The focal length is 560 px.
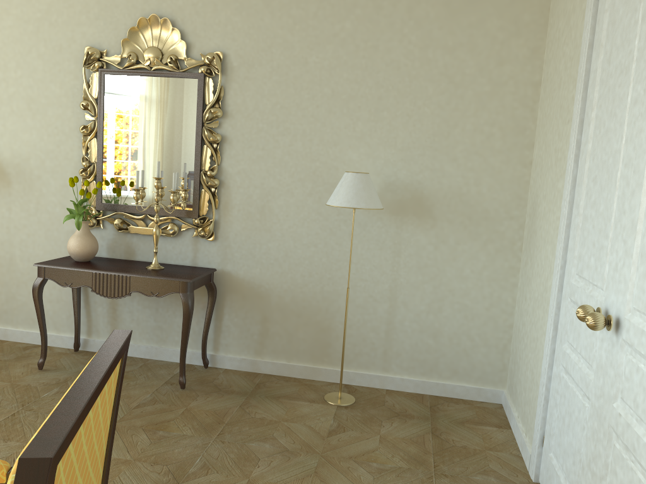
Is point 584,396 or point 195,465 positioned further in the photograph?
point 195,465

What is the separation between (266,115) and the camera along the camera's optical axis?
13.2 feet

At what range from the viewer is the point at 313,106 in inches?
156

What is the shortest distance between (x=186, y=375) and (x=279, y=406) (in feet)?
2.75

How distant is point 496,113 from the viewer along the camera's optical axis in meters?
3.76

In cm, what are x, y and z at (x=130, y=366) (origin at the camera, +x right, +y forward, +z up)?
(-143, 417, -93)

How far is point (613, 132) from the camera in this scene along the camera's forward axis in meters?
2.28

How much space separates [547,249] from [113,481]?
2.56m

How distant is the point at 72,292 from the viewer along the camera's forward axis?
4.32 m

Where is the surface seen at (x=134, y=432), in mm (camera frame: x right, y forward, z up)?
(-1072, 3174, -1079)

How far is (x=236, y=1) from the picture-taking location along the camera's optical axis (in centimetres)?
396

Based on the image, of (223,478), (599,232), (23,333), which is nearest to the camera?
(599,232)

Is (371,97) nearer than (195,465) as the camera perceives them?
No

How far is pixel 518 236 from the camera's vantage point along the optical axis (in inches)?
151

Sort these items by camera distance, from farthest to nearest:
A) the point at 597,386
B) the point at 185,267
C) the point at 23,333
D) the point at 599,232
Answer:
the point at 23,333, the point at 185,267, the point at 599,232, the point at 597,386

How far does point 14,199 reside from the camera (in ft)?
14.5

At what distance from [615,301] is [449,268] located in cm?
185

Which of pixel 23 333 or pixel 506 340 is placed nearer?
pixel 506 340

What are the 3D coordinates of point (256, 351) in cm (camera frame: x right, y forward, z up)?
(-50, 423, -83)

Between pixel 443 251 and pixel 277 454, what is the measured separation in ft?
5.84

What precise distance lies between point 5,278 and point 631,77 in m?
4.52

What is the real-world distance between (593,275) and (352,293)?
76.7 inches

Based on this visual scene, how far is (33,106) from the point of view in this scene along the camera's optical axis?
4.30 meters
